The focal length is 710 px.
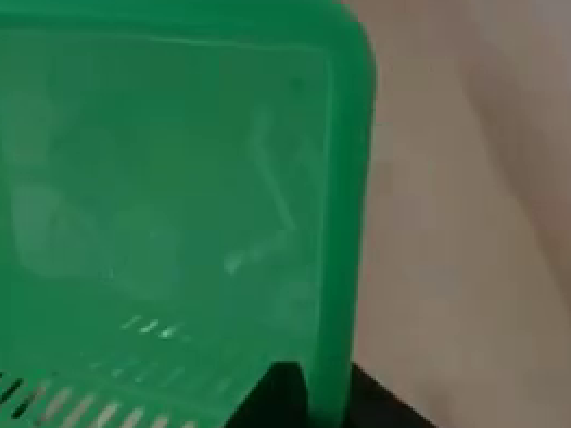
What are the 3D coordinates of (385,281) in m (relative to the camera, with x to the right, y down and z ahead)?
(0.052, 0.036, 0.374)

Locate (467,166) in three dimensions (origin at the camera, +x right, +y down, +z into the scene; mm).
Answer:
(91, -23, 359)

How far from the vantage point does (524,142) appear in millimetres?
346

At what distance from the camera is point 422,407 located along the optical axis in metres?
0.355

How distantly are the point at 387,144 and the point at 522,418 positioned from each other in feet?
0.509

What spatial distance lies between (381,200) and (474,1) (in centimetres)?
11.0

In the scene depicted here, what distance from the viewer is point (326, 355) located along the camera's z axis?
0.290ft

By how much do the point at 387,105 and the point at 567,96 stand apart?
0.298ft

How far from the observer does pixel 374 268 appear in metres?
0.378

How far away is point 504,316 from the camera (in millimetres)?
340

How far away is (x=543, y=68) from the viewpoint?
0.346 m

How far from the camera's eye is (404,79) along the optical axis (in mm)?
383

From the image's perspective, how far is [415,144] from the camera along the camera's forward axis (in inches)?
14.75

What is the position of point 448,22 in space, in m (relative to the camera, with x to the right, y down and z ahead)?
(0.083, -0.097, 0.374)

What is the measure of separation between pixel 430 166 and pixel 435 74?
0.155ft

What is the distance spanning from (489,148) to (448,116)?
2.8 cm

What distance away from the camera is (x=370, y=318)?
376mm
